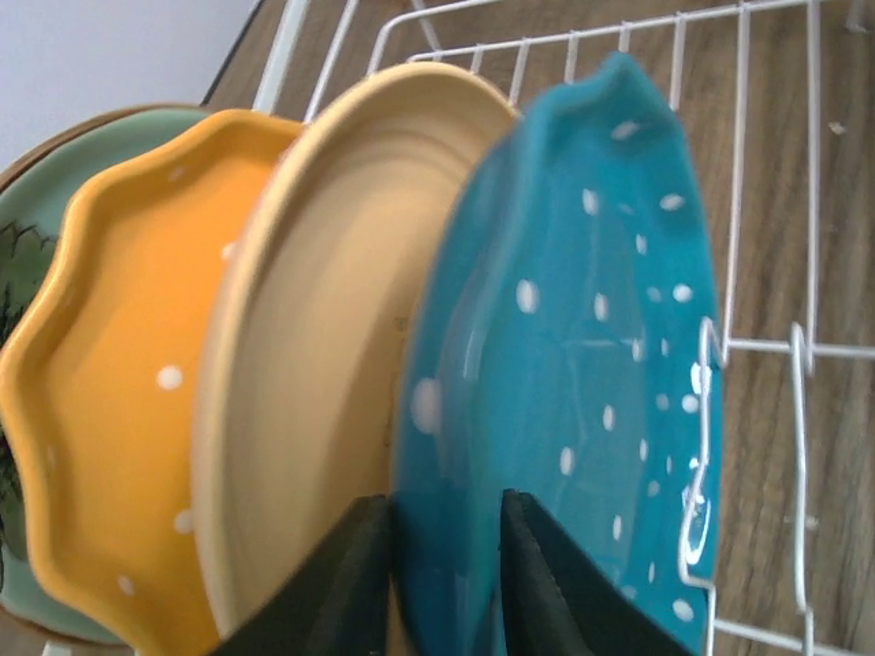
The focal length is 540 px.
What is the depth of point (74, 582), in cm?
13.7
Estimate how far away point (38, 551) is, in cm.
13.0
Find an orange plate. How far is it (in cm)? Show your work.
Position in the image: (101, 358)
Endpoints: (89, 615), (166, 145)
Apparent span = √((166 − 89)² + (615 − 145)²) = 476 px
Physical span ≈ 12.8 cm
Distance = focal length × physical span ÷ apparent span = 540 × 12.8 ÷ 476 = 14.5 cm
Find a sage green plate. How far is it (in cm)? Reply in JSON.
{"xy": [34, 198], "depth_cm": 14.6}
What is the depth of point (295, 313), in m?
0.119
